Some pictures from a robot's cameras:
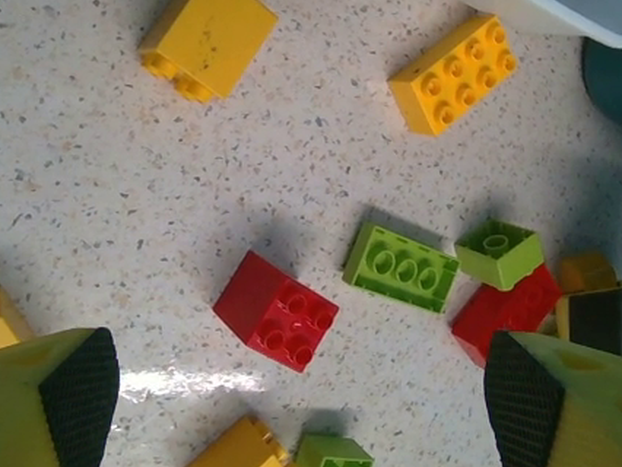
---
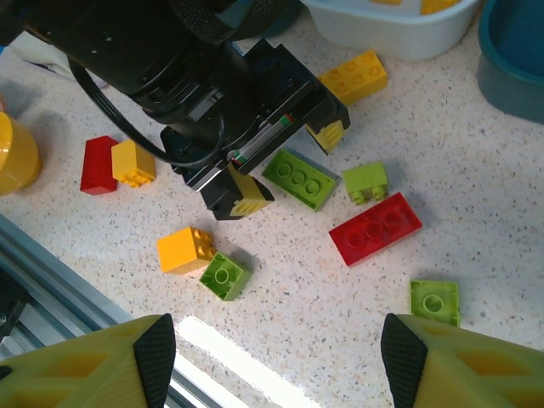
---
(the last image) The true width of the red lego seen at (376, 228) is 1.2 in.
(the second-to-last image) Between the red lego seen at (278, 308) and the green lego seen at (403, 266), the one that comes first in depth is the red lego.
